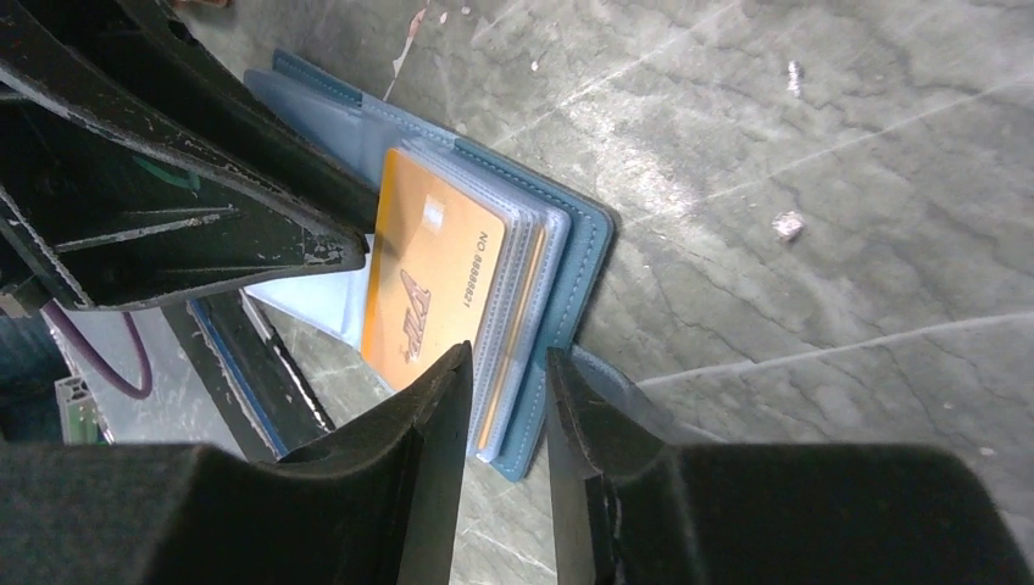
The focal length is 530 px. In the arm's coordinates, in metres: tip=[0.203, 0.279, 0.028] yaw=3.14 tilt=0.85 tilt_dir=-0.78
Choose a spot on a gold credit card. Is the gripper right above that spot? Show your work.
Gold credit card: at (439, 237)
Spot straight below the gripper: (519, 350)
Error right in the picture ≈ -0.026 m
Error up in the picture ≈ 0.031 m
Picture right, in the arm's axes = (cos(yaw), sin(yaw)) = (cos(3.14), sin(3.14)) = (-1.000, 0.002)
Picture up, in the arm's axes = (-sin(yaw), cos(yaw)) = (-0.002, -1.000)
Move = error right · picture right + error up · picture up = -0.026 · (-1.000, 0.002) + 0.031 · (-0.002, -1.000) = (0.026, -0.031) m
Goal = tip + move = (0.203, 0.279) + (0.026, -0.031) = (0.229, 0.248) m
Length of the move = √(0.026² + (-0.031)²) = 0.040 m
Lined up (within 0.02 m)? 0.040 ≥ 0.02, so no
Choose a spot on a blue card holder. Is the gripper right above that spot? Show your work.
Blue card holder: at (303, 94)
Spot straight below the gripper: (519, 350)
Error right in the picture ≈ -0.100 m
Error up in the picture ≈ 0.073 m
Picture right, in the arm's axes = (cos(yaw), sin(yaw)) = (cos(3.14), sin(3.14)) = (-1.000, 0.002)
Picture up, in the arm's axes = (-sin(yaw), cos(yaw)) = (-0.002, -1.000)
Move = error right · picture right + error up · picture up = -0.100 · (-1.000, 0.002) + 0.073 · (-0.002, -1.000) = (0.100, -0.073) m
Goal = tip + move = (0.203, 0.279) + (0.100, -0.073) = (0.303, 0.206) m
Length of the move = √(0.100² + (-0.073)²) = 0.124 m
Lined up (within 0.02 m)? 0.124 ≥ 0.02, so no
